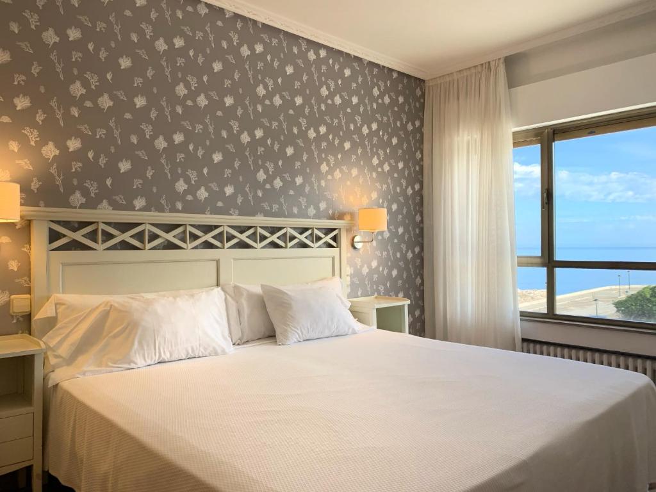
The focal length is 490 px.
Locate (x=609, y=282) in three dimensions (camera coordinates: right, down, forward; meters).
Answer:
(2.18, 0.28, 3.82)

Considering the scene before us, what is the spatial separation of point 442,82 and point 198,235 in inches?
110

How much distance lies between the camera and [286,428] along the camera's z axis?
5.38ft

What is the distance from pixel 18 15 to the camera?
2.49m

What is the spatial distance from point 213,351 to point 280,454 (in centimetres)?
130

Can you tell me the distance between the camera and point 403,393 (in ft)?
6.63

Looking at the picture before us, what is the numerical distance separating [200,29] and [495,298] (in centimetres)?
304

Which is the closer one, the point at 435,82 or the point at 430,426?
the point at 430,426

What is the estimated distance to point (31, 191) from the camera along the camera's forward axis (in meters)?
2.53

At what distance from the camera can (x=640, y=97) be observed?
347 centimetres

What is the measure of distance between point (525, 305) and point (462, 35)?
7.54 ft

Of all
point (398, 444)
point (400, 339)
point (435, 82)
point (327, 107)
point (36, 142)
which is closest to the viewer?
point (398, 444)

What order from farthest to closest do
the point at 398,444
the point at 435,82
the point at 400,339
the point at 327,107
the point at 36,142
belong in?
1. the point at 435,82
2. the point at 327,107
3. the point at 400,339
4. the point at 36,142
5. the point at 398,444

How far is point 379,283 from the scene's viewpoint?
4281 mm

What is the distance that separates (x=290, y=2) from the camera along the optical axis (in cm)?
328

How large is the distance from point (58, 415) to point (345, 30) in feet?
10.3

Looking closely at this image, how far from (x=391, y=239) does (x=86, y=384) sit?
112 inches

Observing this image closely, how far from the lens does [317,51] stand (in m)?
3.84

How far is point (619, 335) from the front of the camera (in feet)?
11.9

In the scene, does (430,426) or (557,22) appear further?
(557,22)

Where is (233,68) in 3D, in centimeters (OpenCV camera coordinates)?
(-64, -120, 332)

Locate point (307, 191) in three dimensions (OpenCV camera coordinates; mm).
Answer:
(-154, -417, 3756)

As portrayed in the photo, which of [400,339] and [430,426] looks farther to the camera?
[400,339]
